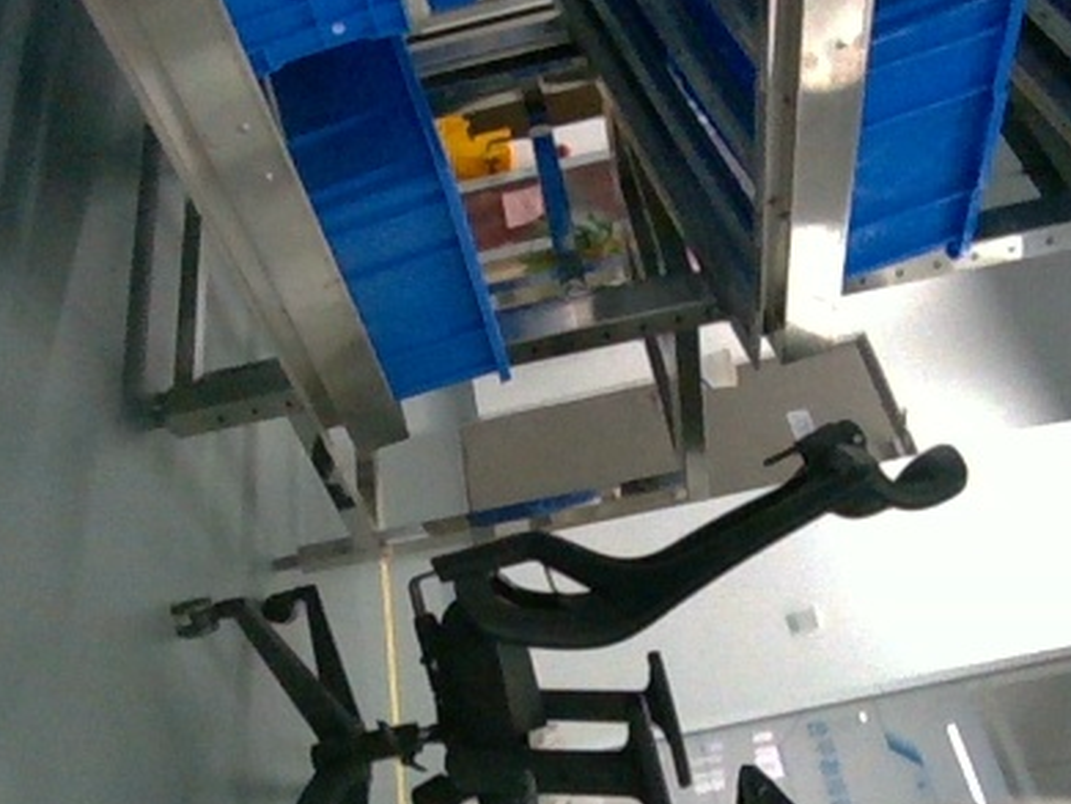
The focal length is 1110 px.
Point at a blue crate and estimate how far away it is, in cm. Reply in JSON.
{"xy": [394, 152], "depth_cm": 119.9}
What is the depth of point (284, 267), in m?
1.198
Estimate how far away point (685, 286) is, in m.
1.522
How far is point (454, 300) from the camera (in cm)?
133.5
